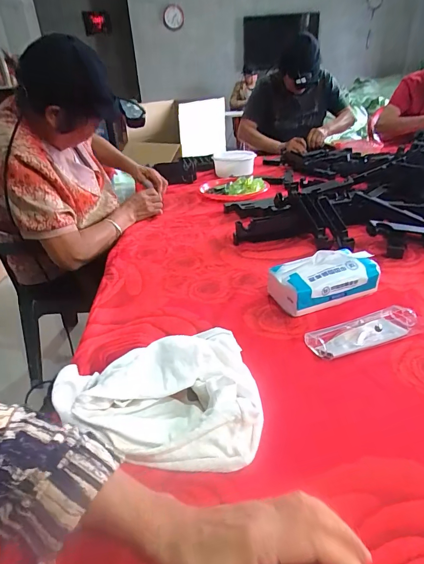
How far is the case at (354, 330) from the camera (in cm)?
49.7
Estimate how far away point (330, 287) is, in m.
0.551
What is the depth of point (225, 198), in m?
1.179
